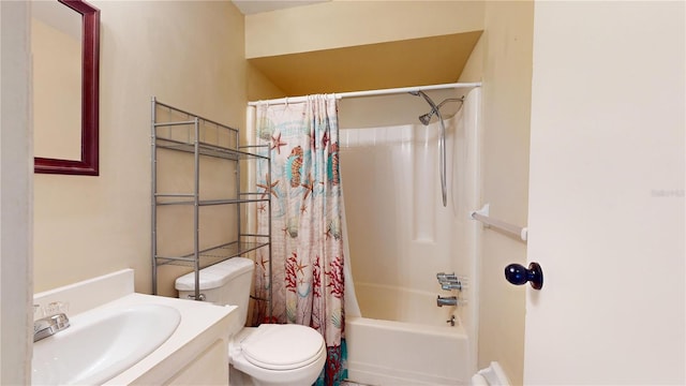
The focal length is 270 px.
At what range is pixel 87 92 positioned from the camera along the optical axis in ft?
2.92

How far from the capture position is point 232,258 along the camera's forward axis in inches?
58.3

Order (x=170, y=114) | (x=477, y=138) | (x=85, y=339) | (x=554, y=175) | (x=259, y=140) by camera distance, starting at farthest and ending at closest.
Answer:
(x=259, y=140)
(x=477, y=138)
(x=170, y=114)
(x=85, y=339)
(x=554, y=175)

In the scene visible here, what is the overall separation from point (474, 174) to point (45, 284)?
5.94 feet

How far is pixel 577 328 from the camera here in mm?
393

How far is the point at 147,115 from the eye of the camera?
3.67 ft

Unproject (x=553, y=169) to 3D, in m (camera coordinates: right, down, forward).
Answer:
(0.36, -0.04, 0.47)

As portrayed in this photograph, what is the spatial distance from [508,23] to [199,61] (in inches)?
55.7

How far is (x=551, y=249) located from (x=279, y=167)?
1.48 meters

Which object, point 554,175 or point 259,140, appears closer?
point 554,175

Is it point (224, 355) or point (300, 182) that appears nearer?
point (224, 355)

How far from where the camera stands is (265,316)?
1.74 meters

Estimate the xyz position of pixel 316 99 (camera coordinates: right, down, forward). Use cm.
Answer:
(-16, -58, 166)

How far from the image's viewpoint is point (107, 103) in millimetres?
963

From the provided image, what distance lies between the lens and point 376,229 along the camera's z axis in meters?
2.44

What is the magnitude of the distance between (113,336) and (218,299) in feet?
1.36

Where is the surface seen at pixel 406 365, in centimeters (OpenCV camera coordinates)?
(37, 100, 157)

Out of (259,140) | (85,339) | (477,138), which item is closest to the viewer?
(85,339)

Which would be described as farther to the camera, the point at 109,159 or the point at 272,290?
the point at 272,290

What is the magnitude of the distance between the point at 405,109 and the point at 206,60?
1.60 metres

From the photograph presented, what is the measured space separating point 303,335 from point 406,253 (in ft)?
4.20

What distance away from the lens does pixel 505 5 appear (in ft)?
3.59

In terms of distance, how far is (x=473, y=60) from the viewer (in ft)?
5.37
